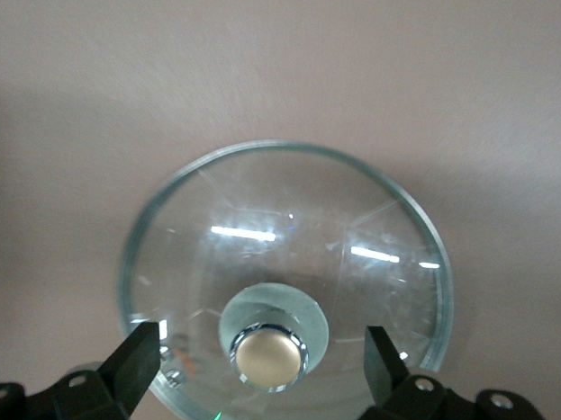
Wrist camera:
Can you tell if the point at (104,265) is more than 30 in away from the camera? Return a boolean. false
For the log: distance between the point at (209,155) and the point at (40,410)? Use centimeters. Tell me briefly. The distance from the point at (209,155) to the point at (40,410) is 17.0 cm.
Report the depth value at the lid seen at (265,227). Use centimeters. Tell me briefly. The depth of the lid seen at (265,227) is 24.4 cm.
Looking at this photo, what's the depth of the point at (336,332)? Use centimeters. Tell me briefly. The point at (336,332) has a depth from the camera of 25.6 cm.
